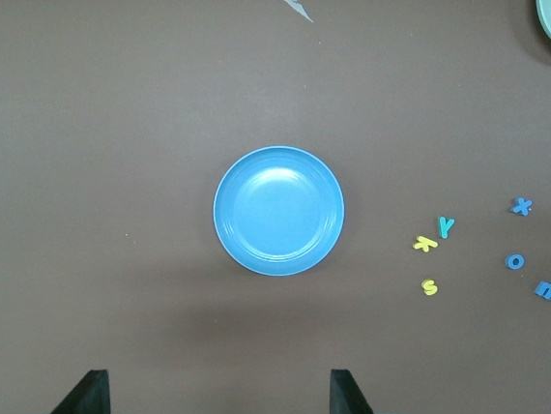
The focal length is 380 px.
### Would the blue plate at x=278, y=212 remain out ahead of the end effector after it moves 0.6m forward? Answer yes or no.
no

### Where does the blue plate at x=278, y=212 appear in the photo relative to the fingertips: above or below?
The blue plate at x=278, y=212 appears above the fingertips in the photo.

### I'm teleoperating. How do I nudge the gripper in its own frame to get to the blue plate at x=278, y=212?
You'd move 63mm right, 62mm up and 428mm forward.

